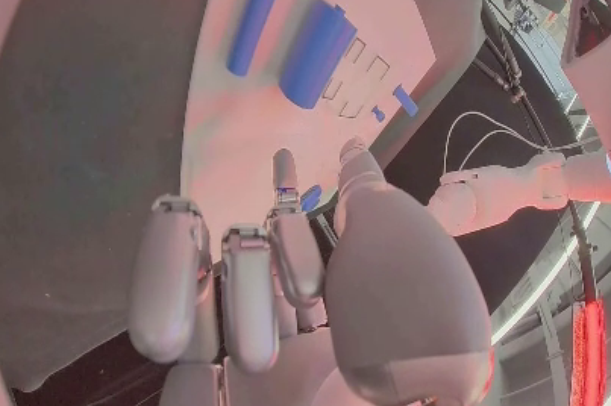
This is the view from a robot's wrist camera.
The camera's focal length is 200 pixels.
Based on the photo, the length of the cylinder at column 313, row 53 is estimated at 6.2 cm.
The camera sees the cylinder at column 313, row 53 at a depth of 12.2 cm.
